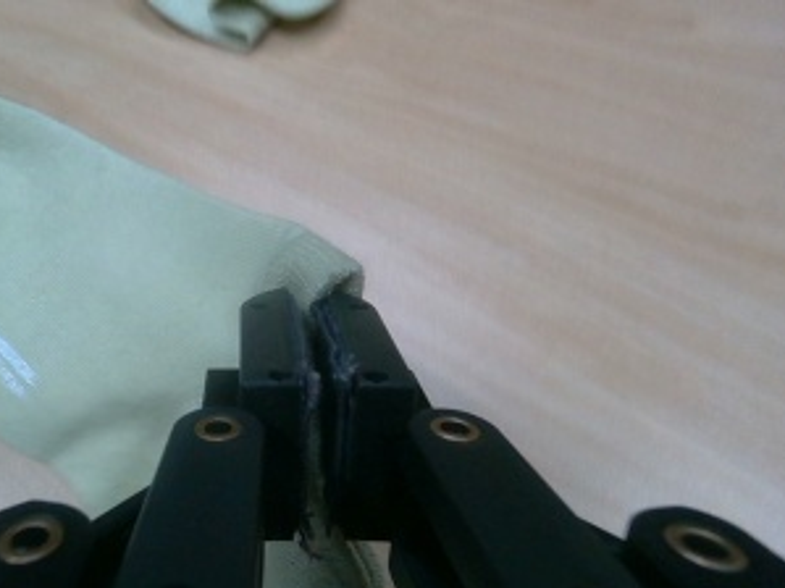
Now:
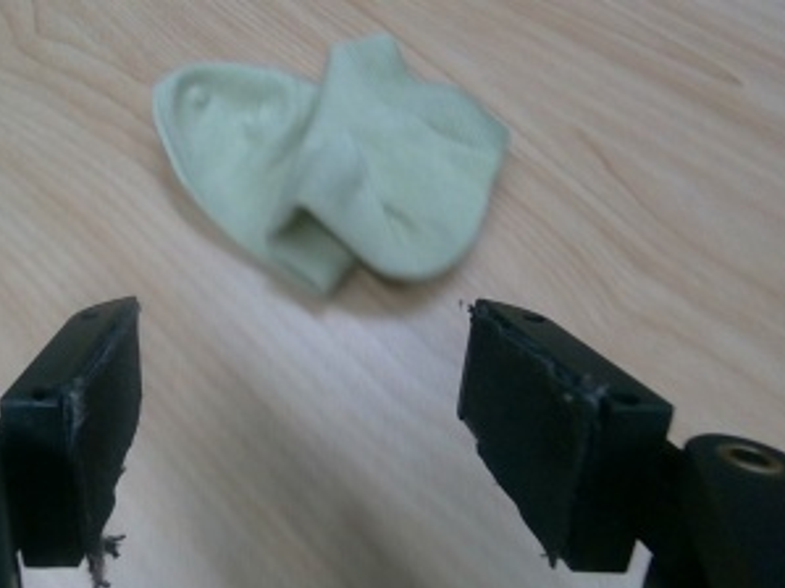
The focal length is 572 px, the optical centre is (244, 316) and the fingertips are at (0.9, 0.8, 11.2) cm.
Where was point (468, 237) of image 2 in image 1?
out of view
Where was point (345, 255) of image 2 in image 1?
[262, 16]
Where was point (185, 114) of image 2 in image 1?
out of view
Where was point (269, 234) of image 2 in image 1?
[209, 8]
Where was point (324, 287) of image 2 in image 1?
[248, 32]
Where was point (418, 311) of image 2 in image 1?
[313, 40]
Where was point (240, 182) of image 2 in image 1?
out of view
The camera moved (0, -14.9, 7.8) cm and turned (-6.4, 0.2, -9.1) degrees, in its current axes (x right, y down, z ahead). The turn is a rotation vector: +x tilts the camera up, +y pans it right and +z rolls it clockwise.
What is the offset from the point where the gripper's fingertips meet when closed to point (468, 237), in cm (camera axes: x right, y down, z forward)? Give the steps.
Match in image 1: out of view, so can't triangulate
Estimated depth ≈ 16.8 cm
Right of the camera = (x - centre x) * depth / focal length = (468 - 244) * 16.8 / 572 = 6.6 cm
Down from the camera = (y - centre y) * depth / focal length = (237 - 316) * 16.8 / 572 = -2.3 cm
From the fingertips = (right, down, depth) - fingertips = (6.6, -2.3, 16.8) - (0.9, 0.8, 11.2) = (5.7, -3.1, 5.6) cm
Between the fingers? no
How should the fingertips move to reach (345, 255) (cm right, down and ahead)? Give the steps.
Match in image 1: (262, 16)
Lens distortion: small
Corrected for the turn = (262, 16) rotated by (6.4, -0.2, 9.1) degrees = (317, -63)
Parallax in y = -63 - 255 = -318 px
Pixels from centre = -63 - 316 = -379 px
Depth = (focal length * move down - pixels from centre * move ahead) / parallax = (572 * (-14.9) - (-379) * 7.8) / (-318) = (-8522.8 - (-2956.2)) / (-318) = -5566.6 / (-318) = 17.5 cm
Right of the camera = (x - centre x) * depth / focal length = (345 - 244) * 17.5 / 572 = 3.1 cm
Down from the camera = (y - centre y) * depth / focal length = (255 - 316) * 17.5 / 572 = -1.9 cm
From the fingertips = (right, down, depth) - fingertips = (3.1, -1.9, 17.5) - (0.9, 0.8, 11.2) = (2.2, -2.7, 6.3) cm
Between the fingers? no
